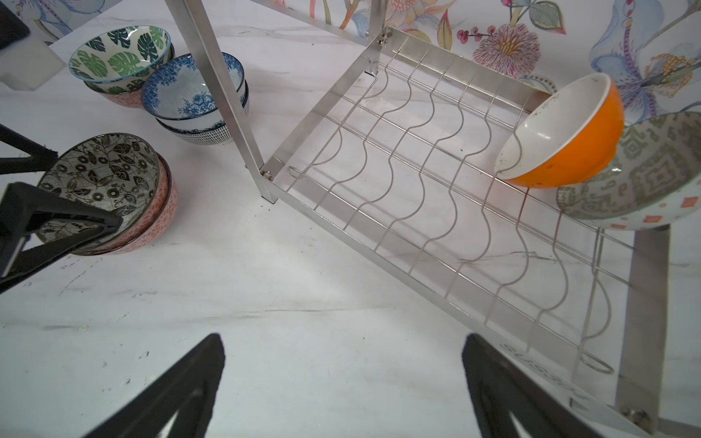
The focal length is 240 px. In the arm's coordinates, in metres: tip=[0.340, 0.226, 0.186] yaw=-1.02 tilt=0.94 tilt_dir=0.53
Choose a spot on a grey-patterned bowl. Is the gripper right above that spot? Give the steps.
Grey-patterned bowl: at (106, 174)
Spot straight below the gripper: (339, 347)
Offset right in the picture ~ -0.251 m
Offset up in the picture ~ 0.151 m
Picture right, in the arm's axes = (cos(yaw), sin(yaw)) = (cos(-1.02), sin(-1.02)) = (0.523, -0.852)
Picture up, in the arm's axes = (-sin(yaw), cos(yaw)) = (0.852, 0.523)
Move = offset right * picture right + offset up * picture up = -0.251 * (0.523, -0.852) + 0.151 * (0.852, 0.523) = (-0.003, 0.293) m
New position = tip + move = (0.340, 0.226) + (-0.003, 0.293) = (0.337, 0.519) m
Length of the move = sqrt((-0.003)**2 + 0.293**2) = 0.293 m
Lined up (within 0.02 m)? 0.293 >= 0.02, so no
